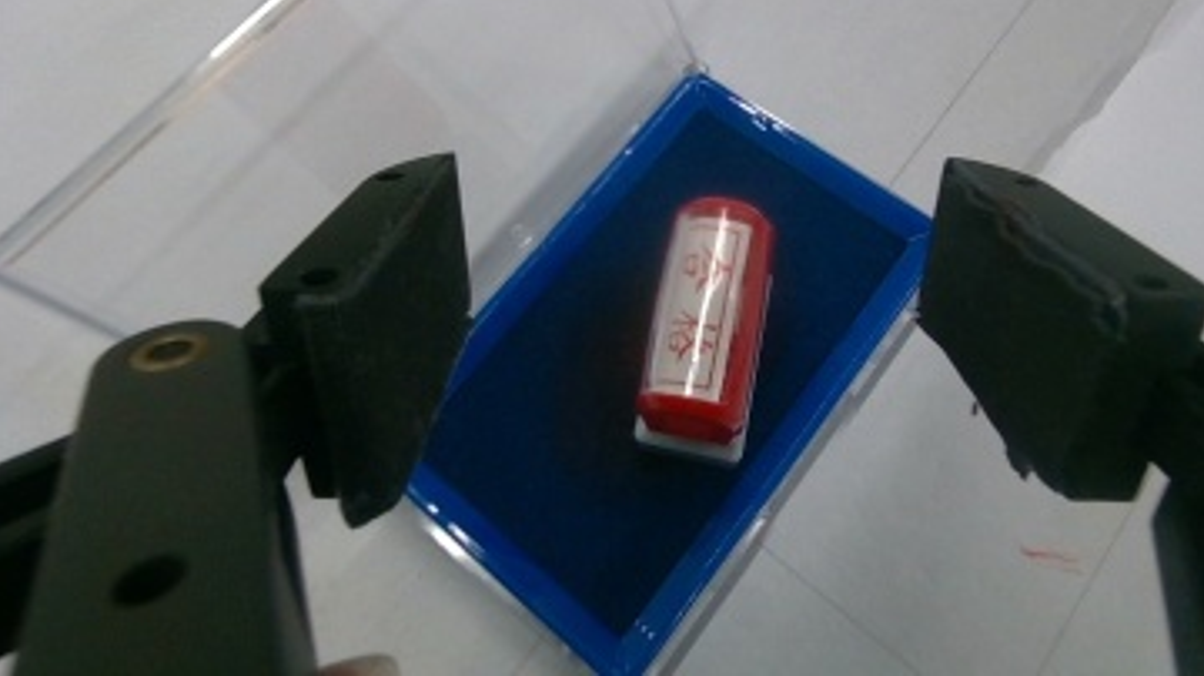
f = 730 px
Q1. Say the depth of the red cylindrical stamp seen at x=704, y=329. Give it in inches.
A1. That's 5.7 in.

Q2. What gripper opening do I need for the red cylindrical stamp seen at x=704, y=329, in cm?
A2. Roughly 2.2 cm.

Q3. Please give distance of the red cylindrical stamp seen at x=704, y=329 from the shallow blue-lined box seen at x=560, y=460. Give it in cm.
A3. ~5.1 cm

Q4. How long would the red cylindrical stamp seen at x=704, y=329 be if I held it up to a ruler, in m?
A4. About 0.054 m.

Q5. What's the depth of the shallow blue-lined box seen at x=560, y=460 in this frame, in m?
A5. Close to 0.169 m.

